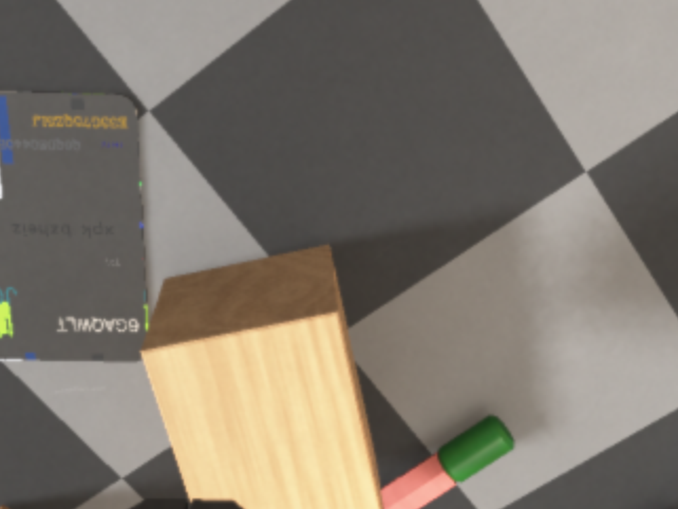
> If I'm looking through this camera, how far away is the block seen at (271,402)? Use m.
Maybe 0.138 meters.
> What's the range from the camera to point (347,163)? Use m.
0.155 meters or so.
> What depth would a depth sensor at the camera report for point (607,497)? Use m.
The camera is 0.187 meters from point (607,497).
